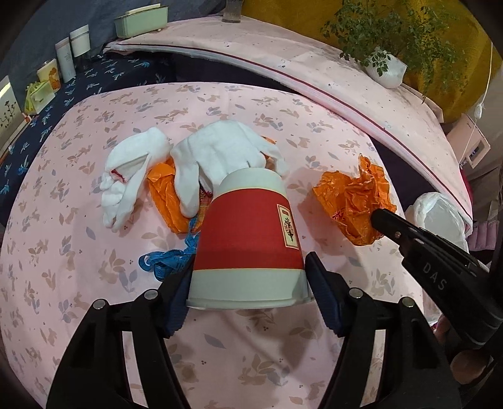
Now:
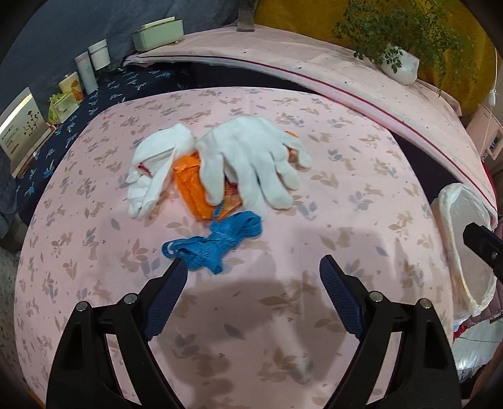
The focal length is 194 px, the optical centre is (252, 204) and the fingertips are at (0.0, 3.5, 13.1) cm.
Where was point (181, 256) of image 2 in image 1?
[158, 271]
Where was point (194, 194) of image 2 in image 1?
[169, 205]
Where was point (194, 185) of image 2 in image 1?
[169, 195]
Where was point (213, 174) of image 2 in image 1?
[189, 184]
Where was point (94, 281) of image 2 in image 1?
[74, 293]
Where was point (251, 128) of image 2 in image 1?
[229, 136]
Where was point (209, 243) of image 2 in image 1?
[186, 257]
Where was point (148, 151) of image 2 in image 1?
[122, 158]
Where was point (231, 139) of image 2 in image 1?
[208, 148]
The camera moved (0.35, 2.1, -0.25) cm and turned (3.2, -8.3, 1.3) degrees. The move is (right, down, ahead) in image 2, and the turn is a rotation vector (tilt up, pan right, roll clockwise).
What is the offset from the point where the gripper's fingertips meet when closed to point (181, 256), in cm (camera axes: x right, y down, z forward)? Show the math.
Same point in image 1: (158, 271)
Lens distortion: too large to triangulate
Depth by eye: about 14.9 cm
Right of the camera: about -5.8 cm
Down from the camera: about 4.4 cm
From the fingertips = (right, down, depth) - fingertips = (-5.8, 4.4, 14.9) - (0.0, 3.5, 13.1) = (-5.8, 0.9, 1.8) cm
If I closed now, would that point be between the fingertips? no
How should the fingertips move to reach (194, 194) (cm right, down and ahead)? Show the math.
Same point in image 1: (169, 205)
Lens distortion: small
With the camera's turn undone = (169, 205) rotated by (-3.2, 8.3, -1.3) degrees = (201, 217)
Shift in y = 217 - 194 = 23 px
Pixels from centre = 217 - 204 = 13 px
Depth = (focal length * move down - pixels from centre * move ahead) / shift = (194 * 2.1 - 13 * (-0.25)) / 23 = (407.4 - (-3.25)) / 23 = 410.65 / 23 = 17.9 cm
Right of the camera: about -5.5 cm
Down from the camera: about -0.9 cm
From the fingertips = (right, down, depth) - fingertips = (-5.5, -0.9, 17.9) - (0.0, 3.5, 13.1) = (-5.5, -4.4, 4.8) cm
If I closed now, would that point be between the fingertips? no
